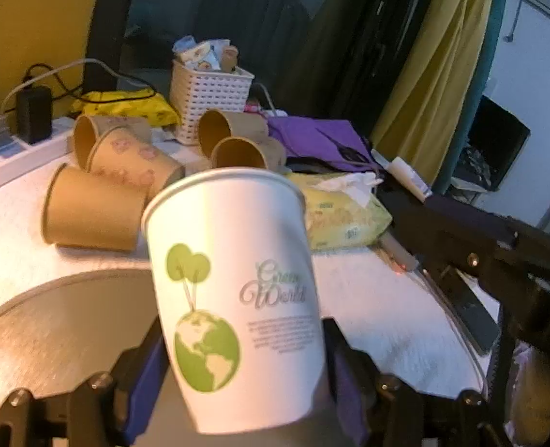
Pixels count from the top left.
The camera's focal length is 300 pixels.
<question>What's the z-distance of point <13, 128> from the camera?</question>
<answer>~24.8 cm</answer>
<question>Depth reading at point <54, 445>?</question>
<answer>~9.5 cm</answer>
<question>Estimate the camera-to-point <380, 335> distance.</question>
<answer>~25.2 cm</answer>
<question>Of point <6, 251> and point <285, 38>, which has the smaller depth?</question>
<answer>Point <6, 251></answer>
